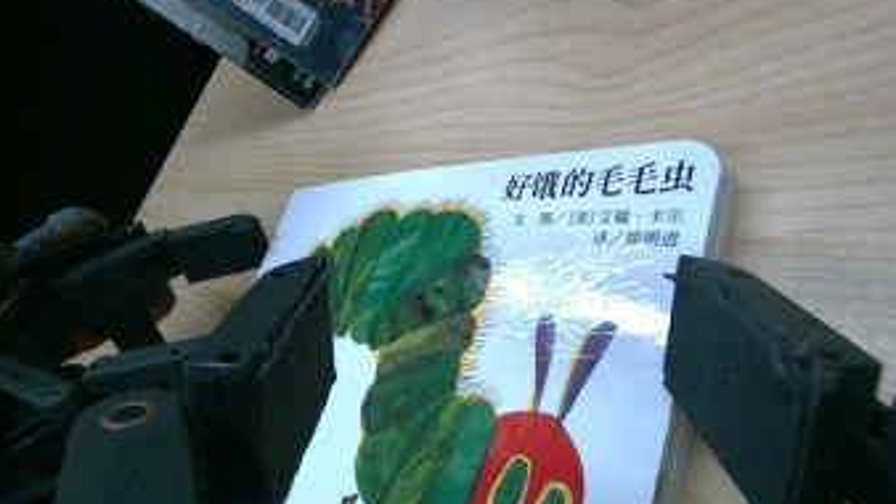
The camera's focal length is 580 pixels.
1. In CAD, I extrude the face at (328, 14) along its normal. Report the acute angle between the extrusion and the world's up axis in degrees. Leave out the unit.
63
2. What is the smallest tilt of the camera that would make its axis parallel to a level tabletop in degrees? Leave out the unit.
38
